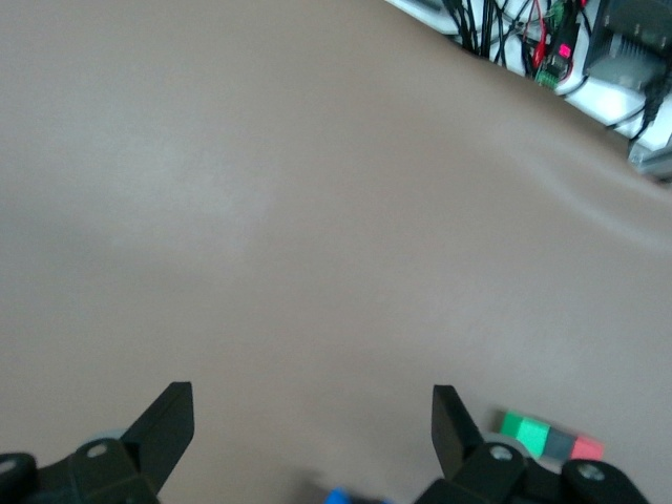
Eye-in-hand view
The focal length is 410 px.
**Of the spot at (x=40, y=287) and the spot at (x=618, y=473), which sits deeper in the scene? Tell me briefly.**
The spot at (x=40, y=287), by depth.

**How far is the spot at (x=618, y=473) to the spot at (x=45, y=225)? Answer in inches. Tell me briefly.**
22.2 in or so.

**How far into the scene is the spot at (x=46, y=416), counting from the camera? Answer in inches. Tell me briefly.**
The spot at (x=46, y=416) sits about 18.1 in away.

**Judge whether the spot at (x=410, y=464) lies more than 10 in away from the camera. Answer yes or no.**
Yes

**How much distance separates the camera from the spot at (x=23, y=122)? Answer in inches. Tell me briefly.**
Depth: 18.7 in.

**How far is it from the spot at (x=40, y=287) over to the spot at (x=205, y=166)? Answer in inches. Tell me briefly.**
About 9.3 in, straight-line.

